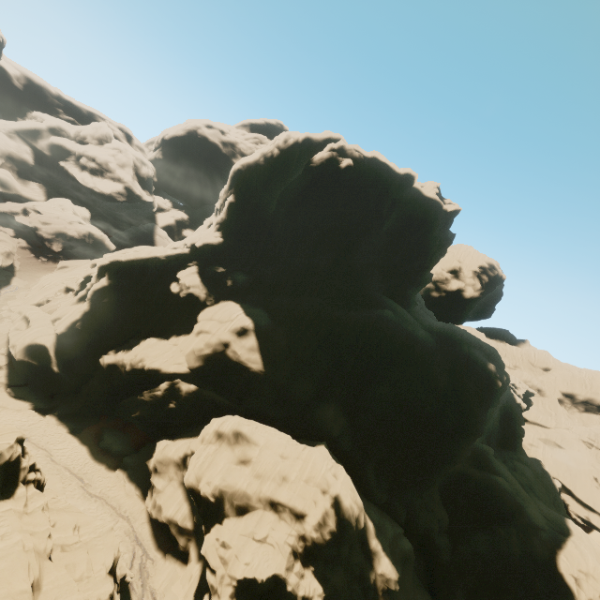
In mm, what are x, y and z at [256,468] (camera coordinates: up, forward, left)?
(-12796, 22812, 3315)

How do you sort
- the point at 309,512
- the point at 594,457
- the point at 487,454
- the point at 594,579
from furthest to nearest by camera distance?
the point at 594,457
the point at 487,454
the point at 594,579
the point at 309,512

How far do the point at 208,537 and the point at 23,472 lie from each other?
458 inches

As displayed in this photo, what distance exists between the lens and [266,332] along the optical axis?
115 ft

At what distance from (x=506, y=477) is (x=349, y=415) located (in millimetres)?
22440

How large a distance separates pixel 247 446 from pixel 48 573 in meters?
13.3

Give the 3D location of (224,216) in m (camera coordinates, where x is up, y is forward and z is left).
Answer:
(11.34, 40.53, 10.20)

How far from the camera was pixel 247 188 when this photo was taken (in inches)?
1550

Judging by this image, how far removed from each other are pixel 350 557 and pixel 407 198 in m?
41.3

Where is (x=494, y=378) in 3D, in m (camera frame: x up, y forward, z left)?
(-9.26, 35.47, -23.00)

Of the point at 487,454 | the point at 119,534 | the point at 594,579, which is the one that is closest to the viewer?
the point at 119,534

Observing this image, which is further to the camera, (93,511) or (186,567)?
(93,511)

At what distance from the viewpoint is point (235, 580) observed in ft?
59.1

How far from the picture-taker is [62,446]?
95.7 feet

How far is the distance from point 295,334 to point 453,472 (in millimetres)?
26693

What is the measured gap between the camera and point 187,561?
76.5 ft

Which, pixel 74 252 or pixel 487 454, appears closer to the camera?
pixel 487 454

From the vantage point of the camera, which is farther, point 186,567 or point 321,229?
point 321,229

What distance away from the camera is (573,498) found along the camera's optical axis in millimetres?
58625

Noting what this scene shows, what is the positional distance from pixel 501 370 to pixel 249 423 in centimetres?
3225

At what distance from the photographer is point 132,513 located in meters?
25.7

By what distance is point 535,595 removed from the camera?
91.3 ft

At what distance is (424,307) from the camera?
58812mm
